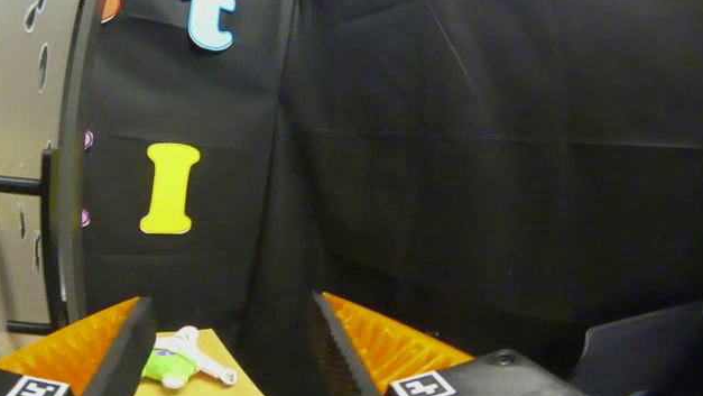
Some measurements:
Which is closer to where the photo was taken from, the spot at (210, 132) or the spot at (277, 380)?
The spot at (210, 132) is closer.
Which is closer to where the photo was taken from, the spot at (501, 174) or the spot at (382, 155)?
The spot at (501, 174) is closer.
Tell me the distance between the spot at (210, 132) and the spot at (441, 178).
Just about 68.3 cm.
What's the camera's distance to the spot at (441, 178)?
79.8 cm or so.
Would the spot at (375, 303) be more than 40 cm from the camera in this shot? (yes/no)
yes
